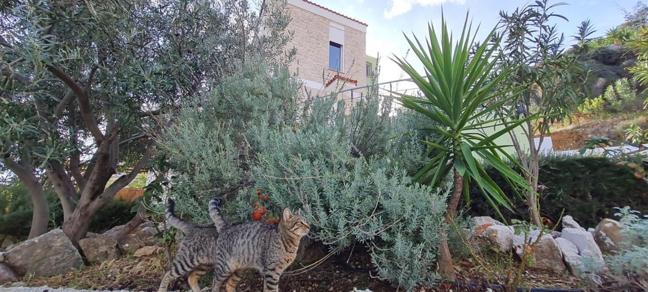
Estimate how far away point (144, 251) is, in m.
3.660
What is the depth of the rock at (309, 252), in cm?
267.4
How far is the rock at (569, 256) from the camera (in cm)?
261.9
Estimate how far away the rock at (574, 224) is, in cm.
362.3
